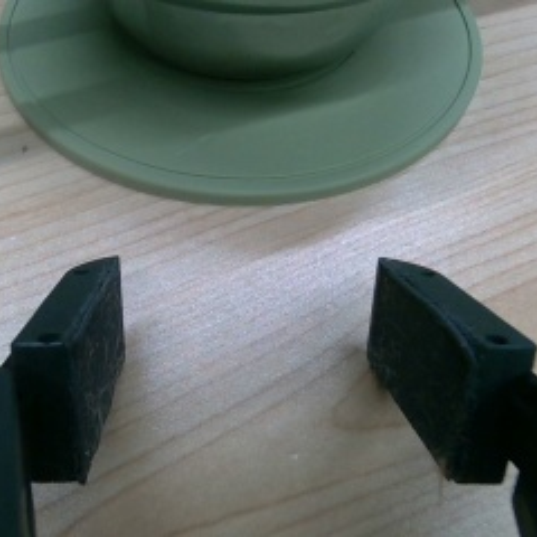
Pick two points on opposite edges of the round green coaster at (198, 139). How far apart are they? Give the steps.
Physical span ≈ 13.6 cm
Edges: (14, 101), (468, 101)
Apparent span = 468 - 14 = 454 px
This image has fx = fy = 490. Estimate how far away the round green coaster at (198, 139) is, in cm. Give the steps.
Depth = focal length * physical span / apparent span = 490 * 13.6 / 454 = 14.7 cm
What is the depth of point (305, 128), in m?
0.137
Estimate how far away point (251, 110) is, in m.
0.141
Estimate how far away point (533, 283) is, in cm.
11.8
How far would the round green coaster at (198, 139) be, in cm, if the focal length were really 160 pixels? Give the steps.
Depth = focal length * physical span / apparent span = 160 * 13.6 / 454 = 4.8 cm
